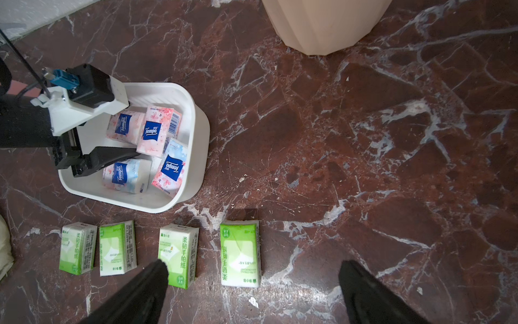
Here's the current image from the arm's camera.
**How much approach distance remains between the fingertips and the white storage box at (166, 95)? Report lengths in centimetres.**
21.1 cm

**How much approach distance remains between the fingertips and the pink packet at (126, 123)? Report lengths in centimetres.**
23.8 cm

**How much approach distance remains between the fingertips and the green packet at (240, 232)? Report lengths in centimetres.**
11.3 cm

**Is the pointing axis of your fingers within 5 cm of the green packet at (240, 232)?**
no

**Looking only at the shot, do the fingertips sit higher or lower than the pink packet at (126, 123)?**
lower

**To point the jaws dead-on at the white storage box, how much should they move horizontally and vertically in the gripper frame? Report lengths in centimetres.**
12.7 cm to the left and 5.2 cm up

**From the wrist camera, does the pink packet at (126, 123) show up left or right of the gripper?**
left

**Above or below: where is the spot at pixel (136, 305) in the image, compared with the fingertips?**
below

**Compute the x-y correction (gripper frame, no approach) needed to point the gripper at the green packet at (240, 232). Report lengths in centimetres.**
1.8 cm to the left and 9.5 cm down

